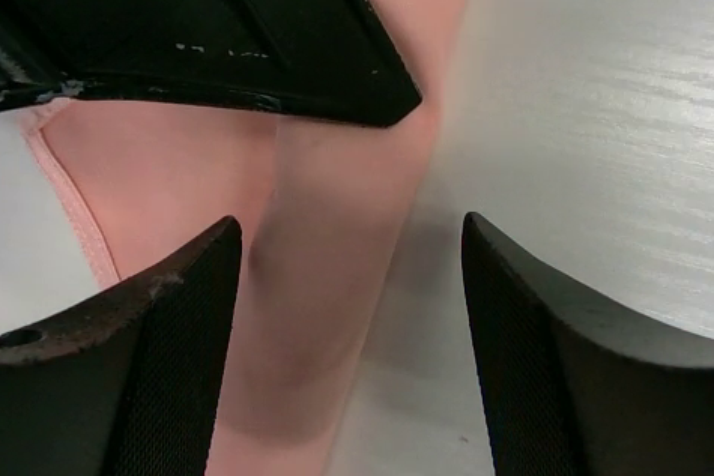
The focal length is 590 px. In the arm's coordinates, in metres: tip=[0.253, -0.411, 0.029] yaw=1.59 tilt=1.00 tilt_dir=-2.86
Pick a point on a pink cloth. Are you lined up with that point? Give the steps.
Pink cloth: at (319, 192)
Where the gripper would land if it went straight down: (357, 226)
Error right in the picture ≈ -0.009 m
Error up in the picture ≈ 0.009 m
Picture right, in the arm's axes = (cos(yaw), sin(yaw)) = (cos(1.59), sin(1.59)) = (-0.019, 1.000)
Picture up, in the arm's axes = (-sin(yaw), cos(yaw)) = (-1.000, -0.019)
Move = error right * picture right + error up * picture up = -0.009 * (-0.019, 1.000) + 0.009 * (-1.000, -0.019) = (-0.009, -0.009) m
Goal = tip + move = (0.253, -0.411) + (-0.009, -0.009) = (0.244, -0.420) m
Length of the move = sqrt((-0.009)^2 + (-0.009)^2) = 0.013 m
Lined up (within 0.02 m)? 0.013 < 0.02, so yes
